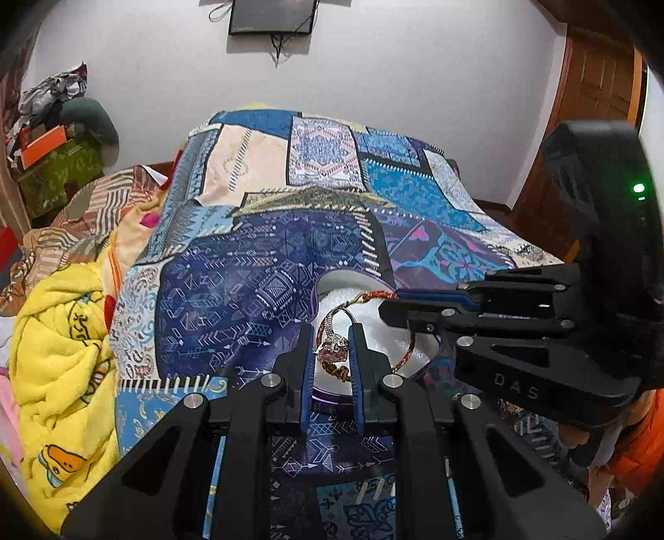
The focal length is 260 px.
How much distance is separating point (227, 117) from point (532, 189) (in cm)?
219.4

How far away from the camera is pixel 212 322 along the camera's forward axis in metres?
0.172

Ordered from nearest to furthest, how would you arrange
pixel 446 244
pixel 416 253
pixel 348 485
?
pixel 348 485 < pixel 416 253 < pixel 446 244

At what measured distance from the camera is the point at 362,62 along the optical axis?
100.9 cm

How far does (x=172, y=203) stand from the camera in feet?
1.202

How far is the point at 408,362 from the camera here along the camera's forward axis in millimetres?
148

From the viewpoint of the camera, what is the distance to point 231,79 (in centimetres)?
95.2

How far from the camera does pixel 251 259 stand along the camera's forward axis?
0.211 meters

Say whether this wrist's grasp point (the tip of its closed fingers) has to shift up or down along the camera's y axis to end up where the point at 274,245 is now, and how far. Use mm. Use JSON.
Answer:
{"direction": "up", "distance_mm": 55}

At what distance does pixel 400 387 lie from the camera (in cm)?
7.5

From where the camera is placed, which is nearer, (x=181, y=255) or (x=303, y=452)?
(x=303, y=452)

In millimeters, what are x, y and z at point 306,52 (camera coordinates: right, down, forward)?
(-135, -1076, 931)

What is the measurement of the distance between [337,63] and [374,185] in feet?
3.210

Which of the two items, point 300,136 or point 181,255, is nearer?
point 181,255

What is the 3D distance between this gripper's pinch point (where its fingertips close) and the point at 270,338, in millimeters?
60

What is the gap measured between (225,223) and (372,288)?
16.5cm

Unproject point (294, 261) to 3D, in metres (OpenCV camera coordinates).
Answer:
(-0.032, -0.005, 0.211)

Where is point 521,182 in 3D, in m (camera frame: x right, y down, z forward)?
(1.621, -0.728, 1.663)

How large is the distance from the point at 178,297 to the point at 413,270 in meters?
0.215

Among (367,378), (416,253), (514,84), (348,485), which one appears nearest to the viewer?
(367,378)

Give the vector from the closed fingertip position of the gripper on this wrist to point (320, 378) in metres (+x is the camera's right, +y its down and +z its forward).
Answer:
(-0.007, 0.027, 0.004)

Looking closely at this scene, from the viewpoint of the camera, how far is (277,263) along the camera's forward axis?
0.688ft

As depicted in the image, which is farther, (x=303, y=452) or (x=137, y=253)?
(x=137, y=253)

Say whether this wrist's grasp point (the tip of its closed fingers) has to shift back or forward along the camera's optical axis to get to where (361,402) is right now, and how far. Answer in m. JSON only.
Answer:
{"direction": "back", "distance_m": 0.056}

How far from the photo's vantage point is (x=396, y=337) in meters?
0.160

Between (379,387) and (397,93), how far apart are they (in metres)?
1.530

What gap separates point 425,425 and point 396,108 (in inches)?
60.99
